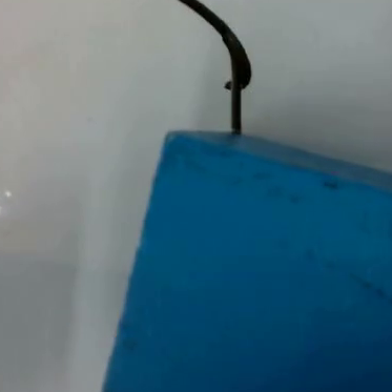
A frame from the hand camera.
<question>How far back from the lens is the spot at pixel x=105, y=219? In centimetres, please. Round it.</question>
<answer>15</answer>
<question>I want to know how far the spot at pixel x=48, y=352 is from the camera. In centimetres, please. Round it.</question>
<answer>15</answer>
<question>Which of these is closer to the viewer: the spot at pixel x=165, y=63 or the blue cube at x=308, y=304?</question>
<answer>blue cube at x=308, y=304</answer>
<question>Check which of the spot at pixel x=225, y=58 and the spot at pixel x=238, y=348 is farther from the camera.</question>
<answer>spot at pixel x=225, y=58</answer>
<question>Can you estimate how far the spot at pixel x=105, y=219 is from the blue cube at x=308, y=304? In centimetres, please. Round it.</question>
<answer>7</answer>
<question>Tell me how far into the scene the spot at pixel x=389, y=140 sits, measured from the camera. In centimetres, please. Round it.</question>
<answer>13</answer>
